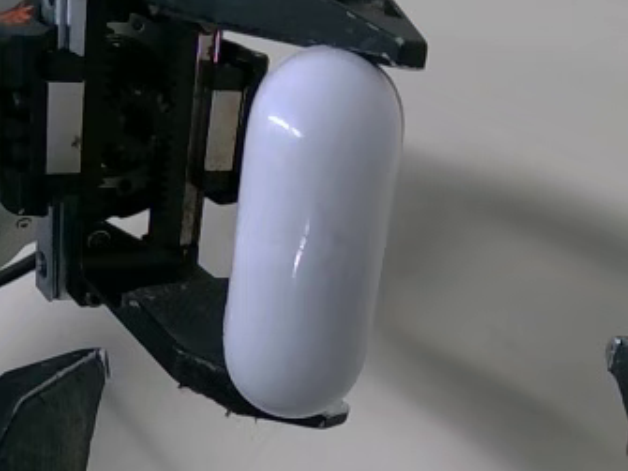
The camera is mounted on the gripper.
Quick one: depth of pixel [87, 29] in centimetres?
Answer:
Approximately 14.3 cm.
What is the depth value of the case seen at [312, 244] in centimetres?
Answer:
Depth: 9.3 cm.
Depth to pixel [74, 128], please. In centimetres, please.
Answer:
Approximately 14.8 cm.
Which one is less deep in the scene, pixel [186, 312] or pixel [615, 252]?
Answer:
Should be pixel [186, 312].
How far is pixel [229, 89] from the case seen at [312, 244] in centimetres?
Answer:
I get 8.0 cm.
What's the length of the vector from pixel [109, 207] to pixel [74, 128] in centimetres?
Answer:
~2.0 cm
